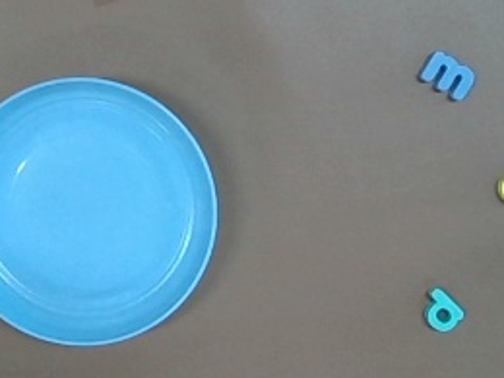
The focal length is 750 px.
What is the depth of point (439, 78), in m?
0.557
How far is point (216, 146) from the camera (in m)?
0.567
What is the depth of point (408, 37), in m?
0.556
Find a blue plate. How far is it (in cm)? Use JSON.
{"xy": [80, 208], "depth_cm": 57.0}
